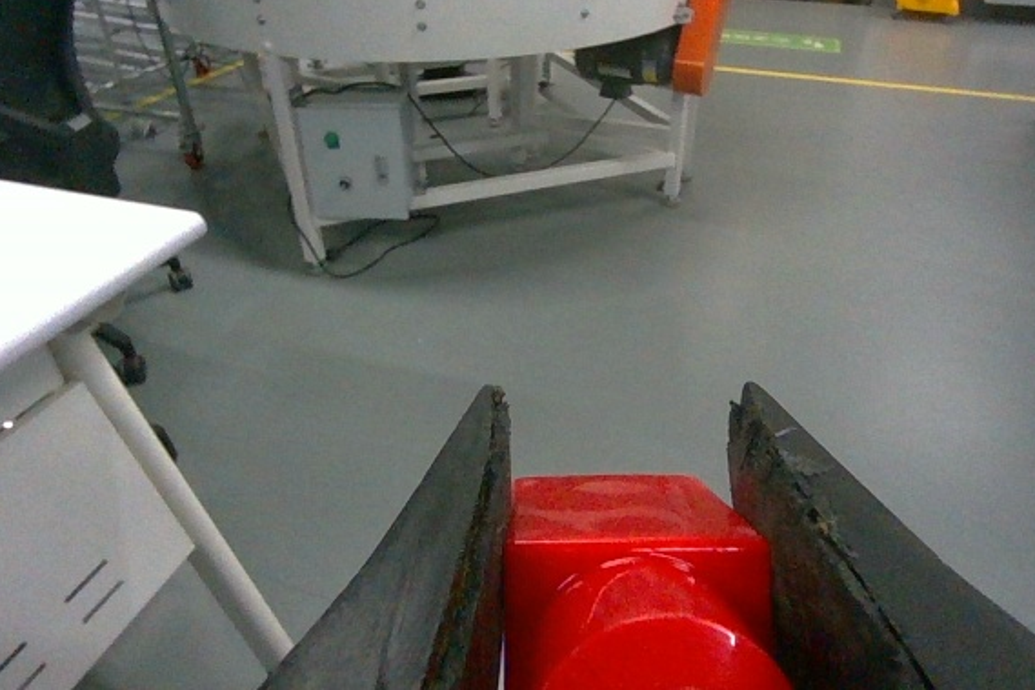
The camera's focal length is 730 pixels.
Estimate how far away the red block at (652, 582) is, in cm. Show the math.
Real span ≈ 2.9 cm
Edge pixels: (504, 582), (770, 582)
Span in pixels = 770 − 504 = 266 px
Depth = focal length × real span ÷ span in pixels = 730 × 2.9 ÷ 266 = 8.0 cm
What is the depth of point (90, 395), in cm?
75.1
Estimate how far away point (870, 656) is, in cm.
6.1
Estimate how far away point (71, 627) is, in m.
0.736
